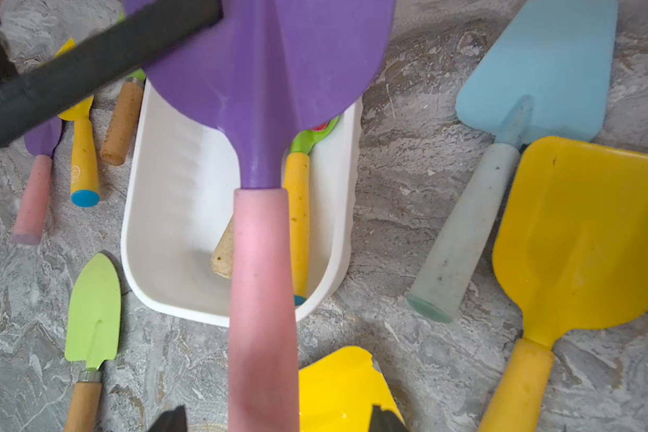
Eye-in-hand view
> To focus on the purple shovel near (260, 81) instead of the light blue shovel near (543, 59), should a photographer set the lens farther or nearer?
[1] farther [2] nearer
2
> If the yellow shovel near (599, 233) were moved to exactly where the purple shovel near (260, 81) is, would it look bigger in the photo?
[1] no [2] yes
2
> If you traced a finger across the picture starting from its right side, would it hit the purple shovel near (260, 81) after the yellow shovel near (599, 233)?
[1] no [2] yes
2
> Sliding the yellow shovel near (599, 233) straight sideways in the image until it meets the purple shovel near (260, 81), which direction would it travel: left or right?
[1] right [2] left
2
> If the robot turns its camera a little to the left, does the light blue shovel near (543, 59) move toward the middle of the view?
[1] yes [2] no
2
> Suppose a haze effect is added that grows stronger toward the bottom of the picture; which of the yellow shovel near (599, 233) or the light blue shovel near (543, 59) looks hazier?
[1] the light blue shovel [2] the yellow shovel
2
